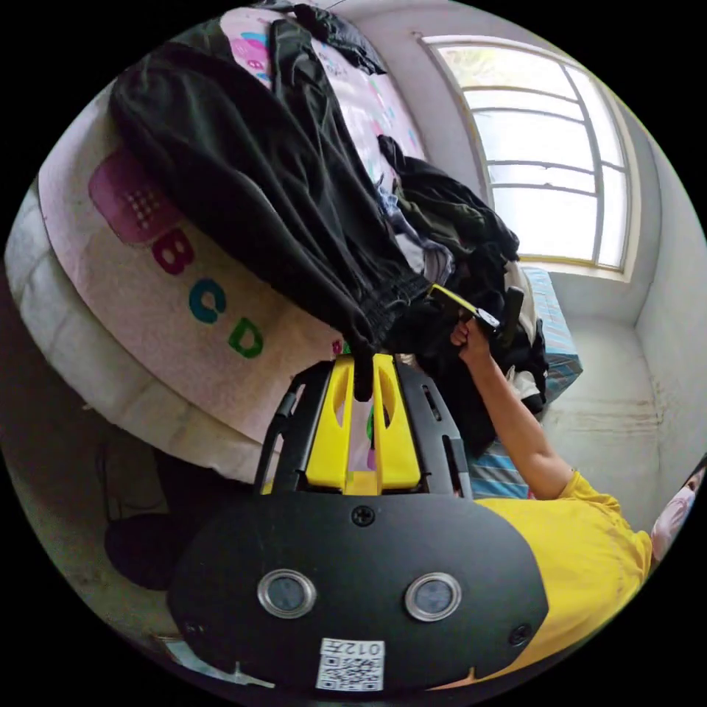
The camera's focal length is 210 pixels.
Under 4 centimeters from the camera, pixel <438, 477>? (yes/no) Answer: no
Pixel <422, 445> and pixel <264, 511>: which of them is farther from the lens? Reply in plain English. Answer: Pixel <422, 445> is the more distant one.
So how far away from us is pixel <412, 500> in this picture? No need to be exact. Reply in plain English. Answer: Roughly 5 centimeters.
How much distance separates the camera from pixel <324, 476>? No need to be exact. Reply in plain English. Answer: Its depth is about 6 centimeters.
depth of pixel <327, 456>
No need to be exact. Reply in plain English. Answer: Roughly 7 centimeters from the viewpoint.
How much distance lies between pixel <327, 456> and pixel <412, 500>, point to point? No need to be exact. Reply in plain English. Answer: About 3 centimeters.
